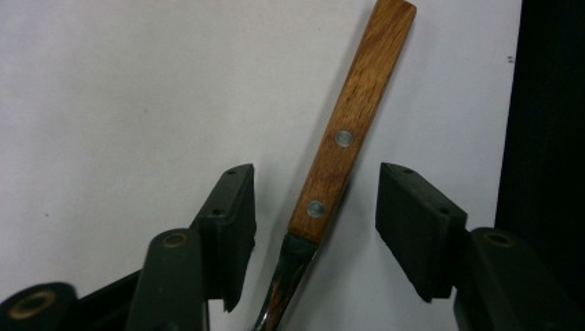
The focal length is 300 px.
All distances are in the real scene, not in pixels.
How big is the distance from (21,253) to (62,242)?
16mm

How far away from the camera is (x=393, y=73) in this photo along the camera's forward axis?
0.122 metres

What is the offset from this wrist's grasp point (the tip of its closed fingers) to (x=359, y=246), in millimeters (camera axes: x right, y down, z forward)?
(16, 23, 0)

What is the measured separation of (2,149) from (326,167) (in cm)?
12.9

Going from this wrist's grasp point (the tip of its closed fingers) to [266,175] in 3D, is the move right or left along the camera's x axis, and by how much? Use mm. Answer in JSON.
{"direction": "left", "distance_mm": 20}

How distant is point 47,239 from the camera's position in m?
0.115

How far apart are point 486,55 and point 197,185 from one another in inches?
5.04

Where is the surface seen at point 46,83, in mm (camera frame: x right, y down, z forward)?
(-102, -34, 122)

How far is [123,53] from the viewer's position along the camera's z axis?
124 millimetres

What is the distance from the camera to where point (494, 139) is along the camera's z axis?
11.8 cm

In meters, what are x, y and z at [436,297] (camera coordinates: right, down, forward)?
(0.035, 0.032, 0.071)

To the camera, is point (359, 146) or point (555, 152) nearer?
point (359, 146)

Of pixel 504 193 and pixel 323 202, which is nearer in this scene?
pixel 323 202

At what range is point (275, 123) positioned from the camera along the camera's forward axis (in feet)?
0.392

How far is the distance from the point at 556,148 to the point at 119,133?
19.4 centimetres

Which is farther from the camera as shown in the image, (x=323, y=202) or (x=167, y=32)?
(x=167, y=32)

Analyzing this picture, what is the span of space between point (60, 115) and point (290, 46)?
9.8 centimetres

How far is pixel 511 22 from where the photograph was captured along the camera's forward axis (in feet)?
0.405

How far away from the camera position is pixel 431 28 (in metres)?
0.124

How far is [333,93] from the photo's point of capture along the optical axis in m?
0.121

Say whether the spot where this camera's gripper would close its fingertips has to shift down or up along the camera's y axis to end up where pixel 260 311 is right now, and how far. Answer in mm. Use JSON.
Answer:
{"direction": "down", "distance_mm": 47}

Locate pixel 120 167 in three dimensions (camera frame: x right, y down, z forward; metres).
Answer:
(-0.068, 0.001, 0.118)

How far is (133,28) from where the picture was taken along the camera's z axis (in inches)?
4.92

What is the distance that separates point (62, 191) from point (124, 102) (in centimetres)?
4.2

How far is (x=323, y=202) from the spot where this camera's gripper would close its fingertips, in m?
0.011
